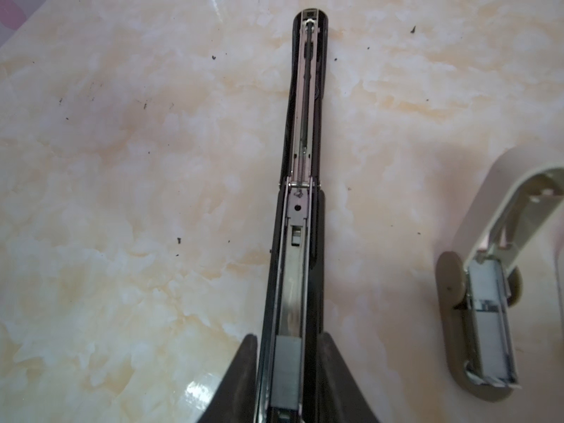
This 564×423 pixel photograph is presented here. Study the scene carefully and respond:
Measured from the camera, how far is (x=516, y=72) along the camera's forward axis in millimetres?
172

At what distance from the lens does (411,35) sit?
0.198m

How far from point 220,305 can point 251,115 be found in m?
0.137

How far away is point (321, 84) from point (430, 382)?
186mm

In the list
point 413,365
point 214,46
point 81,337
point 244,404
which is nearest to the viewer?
point 244,404

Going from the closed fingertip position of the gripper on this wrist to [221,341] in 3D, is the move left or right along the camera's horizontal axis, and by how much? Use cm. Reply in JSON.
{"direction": "left", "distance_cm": 3.7}

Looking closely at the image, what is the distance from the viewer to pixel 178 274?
16.1cm

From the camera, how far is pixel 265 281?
152 mm

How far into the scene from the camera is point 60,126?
8.78 inches

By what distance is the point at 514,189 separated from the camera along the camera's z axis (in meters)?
0.086

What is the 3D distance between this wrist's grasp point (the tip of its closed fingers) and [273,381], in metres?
0.021

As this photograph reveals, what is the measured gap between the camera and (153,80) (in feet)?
0.737

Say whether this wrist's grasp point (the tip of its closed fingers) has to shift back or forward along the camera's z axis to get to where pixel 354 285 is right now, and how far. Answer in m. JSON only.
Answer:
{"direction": "forward", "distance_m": 0.049}

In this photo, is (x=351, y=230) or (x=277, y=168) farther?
(x=277, y=168)

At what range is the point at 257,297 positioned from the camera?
14.9cm

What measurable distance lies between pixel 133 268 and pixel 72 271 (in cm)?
4.8

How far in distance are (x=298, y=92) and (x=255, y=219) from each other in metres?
0.090

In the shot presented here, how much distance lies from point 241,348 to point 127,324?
0.378ft

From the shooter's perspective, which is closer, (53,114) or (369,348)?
(369,348)

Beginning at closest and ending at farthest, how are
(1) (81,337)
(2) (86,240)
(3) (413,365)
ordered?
(3) (413,365), (1) (81,337), (2) (86,240)

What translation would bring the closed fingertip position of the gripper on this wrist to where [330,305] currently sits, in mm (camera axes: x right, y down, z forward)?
(29, 2, 47)

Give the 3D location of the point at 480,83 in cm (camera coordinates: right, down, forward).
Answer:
(14.9, -9.0, 17.4)

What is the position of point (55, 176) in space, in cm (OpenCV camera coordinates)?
(-19.2, -2.8, 20.4)

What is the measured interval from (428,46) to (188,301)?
259 mm

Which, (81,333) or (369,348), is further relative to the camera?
(81,333)

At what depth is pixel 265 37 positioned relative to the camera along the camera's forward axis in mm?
222

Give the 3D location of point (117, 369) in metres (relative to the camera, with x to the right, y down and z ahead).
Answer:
(-0.102, 0.092, 0.148)
